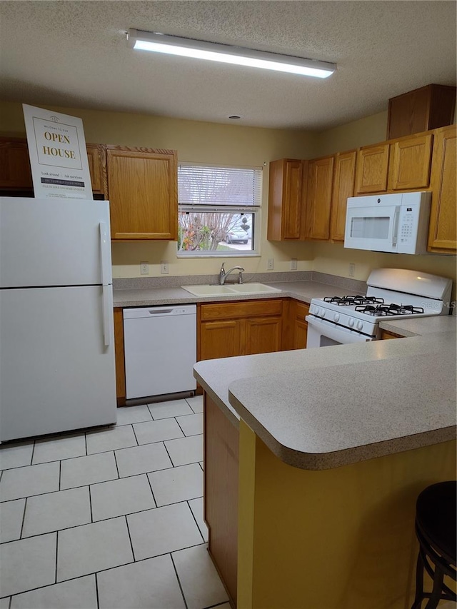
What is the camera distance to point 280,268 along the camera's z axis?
4418 millimetres

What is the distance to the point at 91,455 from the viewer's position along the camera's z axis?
8.96 ft

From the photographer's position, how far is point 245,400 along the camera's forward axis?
3.60 feet

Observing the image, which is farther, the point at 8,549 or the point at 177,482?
the point at 177,482

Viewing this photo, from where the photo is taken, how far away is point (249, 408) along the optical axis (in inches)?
41.4

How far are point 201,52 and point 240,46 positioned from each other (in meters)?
0.21

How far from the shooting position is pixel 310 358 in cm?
182

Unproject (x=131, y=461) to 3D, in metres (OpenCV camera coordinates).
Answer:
(-0.63, 1.01, 2.67)

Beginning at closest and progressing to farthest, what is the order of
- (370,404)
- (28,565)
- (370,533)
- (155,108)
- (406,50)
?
(370,404)
(370,533)
(28,565)
(406,50)
(155,108)

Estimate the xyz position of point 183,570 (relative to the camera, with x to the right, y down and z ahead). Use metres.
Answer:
(-0.20, 1.18, 1.84)

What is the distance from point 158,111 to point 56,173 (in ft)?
3.76

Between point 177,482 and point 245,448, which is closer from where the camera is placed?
point 245,448

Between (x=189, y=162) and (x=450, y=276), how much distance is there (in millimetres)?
2428

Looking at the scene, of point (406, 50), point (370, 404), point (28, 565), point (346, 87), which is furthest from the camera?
point (346, 87)

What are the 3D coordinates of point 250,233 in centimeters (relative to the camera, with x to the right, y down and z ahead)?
(23, -74, 431)

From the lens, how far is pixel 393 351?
1.88 m

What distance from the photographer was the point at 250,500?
3.77 ft

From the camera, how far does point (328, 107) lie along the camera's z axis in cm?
333

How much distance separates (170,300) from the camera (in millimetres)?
3396

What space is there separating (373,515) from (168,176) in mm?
2959

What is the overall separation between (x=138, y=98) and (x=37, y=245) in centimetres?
139

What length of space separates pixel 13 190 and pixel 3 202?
2.22 feet

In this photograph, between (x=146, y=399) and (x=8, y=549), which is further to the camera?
(x=146, y=399)
